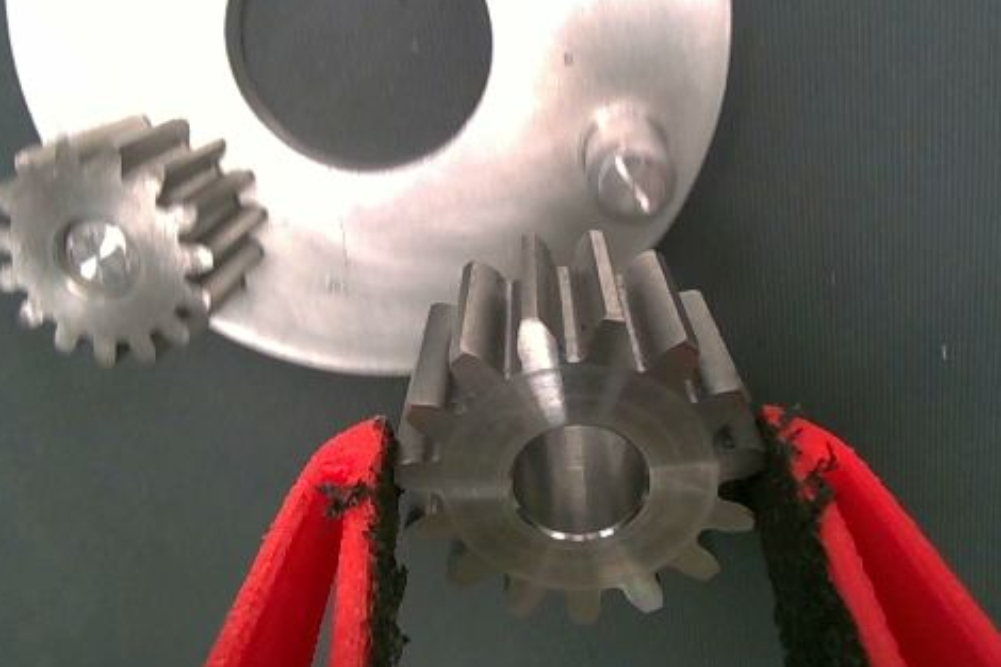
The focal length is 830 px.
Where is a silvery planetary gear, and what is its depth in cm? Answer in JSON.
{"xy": [578, 423], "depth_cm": 8.5}
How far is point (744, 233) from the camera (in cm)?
16.3
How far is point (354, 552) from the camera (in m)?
0.074
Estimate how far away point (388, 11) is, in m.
0.153
